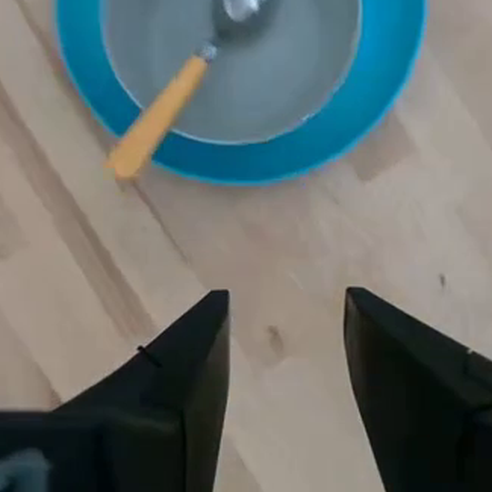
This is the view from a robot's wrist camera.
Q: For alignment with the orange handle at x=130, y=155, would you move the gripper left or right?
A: left
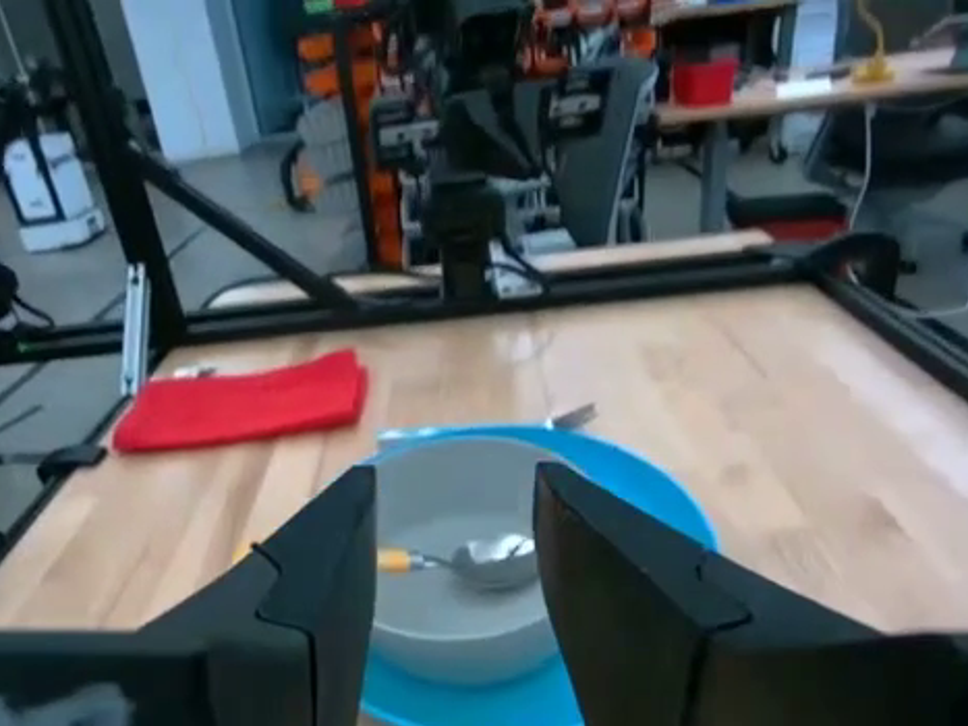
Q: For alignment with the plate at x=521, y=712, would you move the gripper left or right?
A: right
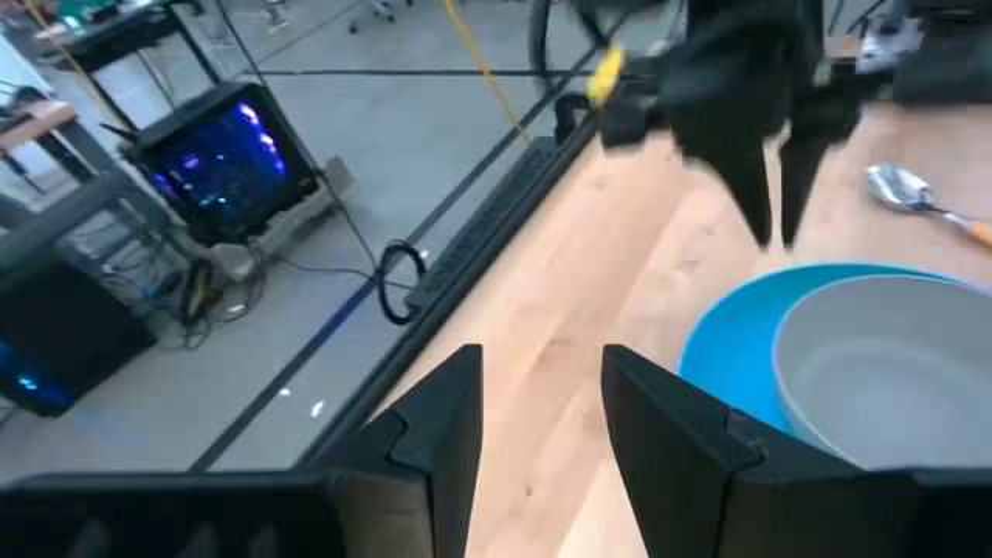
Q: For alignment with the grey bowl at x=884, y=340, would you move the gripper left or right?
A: right
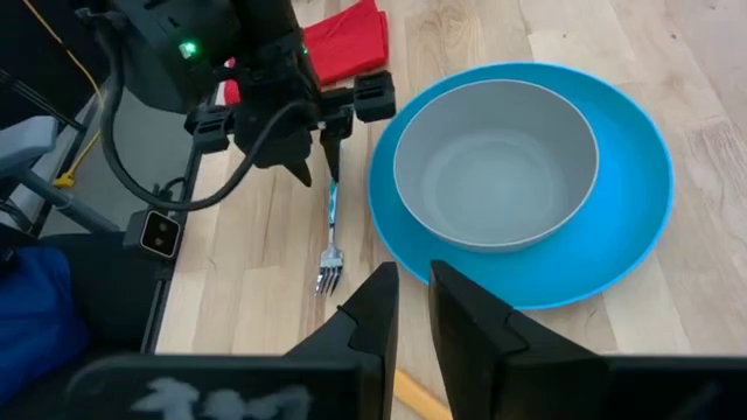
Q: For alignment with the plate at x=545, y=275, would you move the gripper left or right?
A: right
